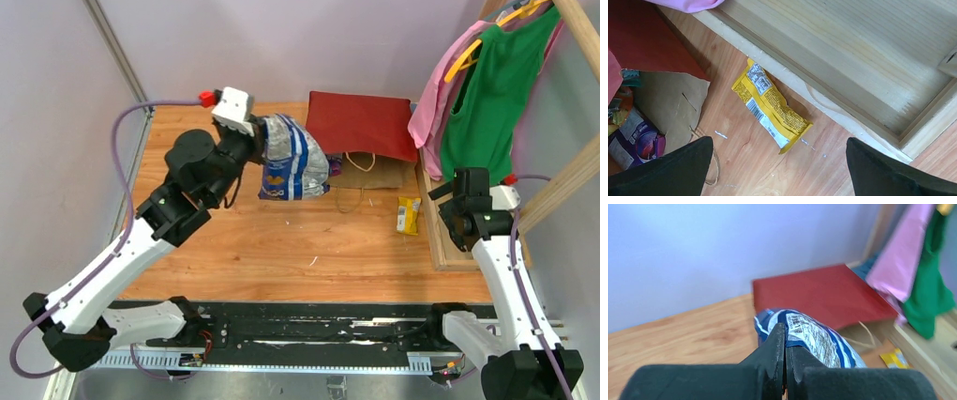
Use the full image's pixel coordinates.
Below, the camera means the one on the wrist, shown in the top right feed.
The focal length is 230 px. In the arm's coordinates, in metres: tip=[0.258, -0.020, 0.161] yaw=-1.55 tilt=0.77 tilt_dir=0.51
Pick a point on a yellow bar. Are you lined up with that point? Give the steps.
Yellow bar: pixel (769, 106)
Where the gripper would land if it went straight down: (831, 108)
Offset right in the image ≈ -0.075 m
Offset up in the image ≈ 0.000 m
Image right, in the arm's axes = (cos(yaw), sin(yaw)) = (cos(-1.55), sin(-1.55)) = (0.021, -1.000)
Image up, in the arm's axes = (-sin(yaw), cos(yaw)) = (1.000, 0.021)
Move = offset right · image right + offset up · image up = -0.075 · (0.021, -1.000) + 0.000 · (1.000, 0.021) = (-0.002, 0.075) m
Target = tip + move = (0.258, -0.020) + (-0.002, 0.075) = (0.256, 0.055) m
Length of the move = √((-0.002)² + 0.075²) = 0.075 m
Lined up (within 0.02 m)? 0.075 ≥ 0.02, so no
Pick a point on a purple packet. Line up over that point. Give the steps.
Purple packet: pixel (635, 144)
Where the gripper would land if it went straight down: (831, 108)
Offset right in the image ≈ -0.355 m
Offset up in the image ≈ -0.092 m
Image right, in the arm's axes = (cos(yaw), sin(yaw)) = (cos(-1.55), sin(-1.55)) = (0.021, -1.000)
Image up, in the arm's axes = (-sin(yaw), cos(yaw)) = (1.000, 0.021)
Move = offset right · image right + offset up · image up = -0.355 · (0.021, -1.000) + (-0.092) · (1.000, 0.021) = (-0.099, 0.353) m
Target = tip + move = (0.258, -0.020) + (-0.099, 0.353) = (0.159, 0.333) m
Length of the move = √((-0.099)² + 0.353²) = 0.367 m
Lined up already (within 0.02 m)? 0.367 ≥ 0.02, so no
